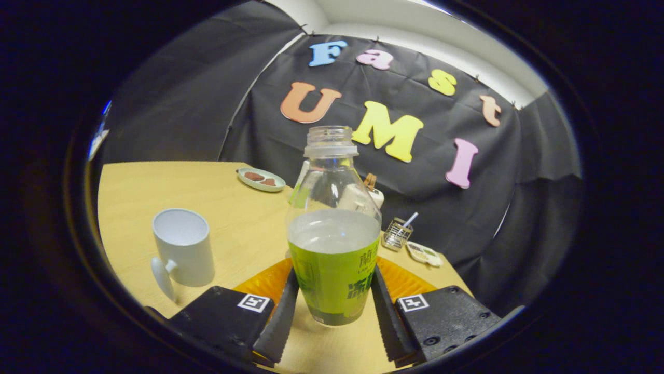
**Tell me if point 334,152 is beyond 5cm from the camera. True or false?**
true

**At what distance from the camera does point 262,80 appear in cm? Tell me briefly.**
Maybe 78.3cm.

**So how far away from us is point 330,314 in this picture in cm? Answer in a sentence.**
Point 330,314 sits about 10.9cm away.

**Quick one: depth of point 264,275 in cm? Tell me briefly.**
Around 10.5cm.

